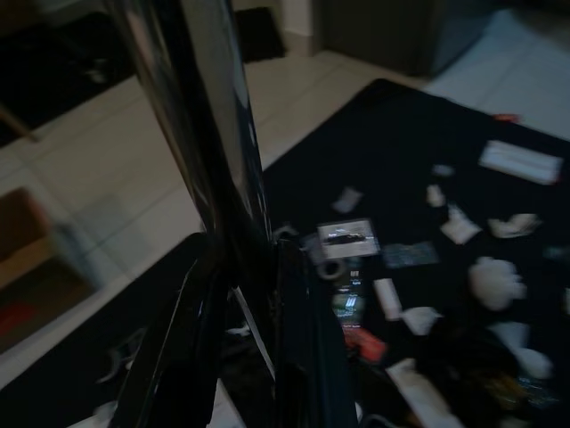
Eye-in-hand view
Question: Let me check the distance from the spot at pixel column 139, row 240 to the spot at pixel column 504, row 322. [m]
Answer: 0.853 m

Question: which one closer to camera, the spot at pixel column 345, row 383 or the spot at pixel column 504, row 322?
Answer: The spot at pixel column 345, row 383

Question: camera to the spot at pixel column 351, row 265 distance pls
[m]
Answer: 0.796 m

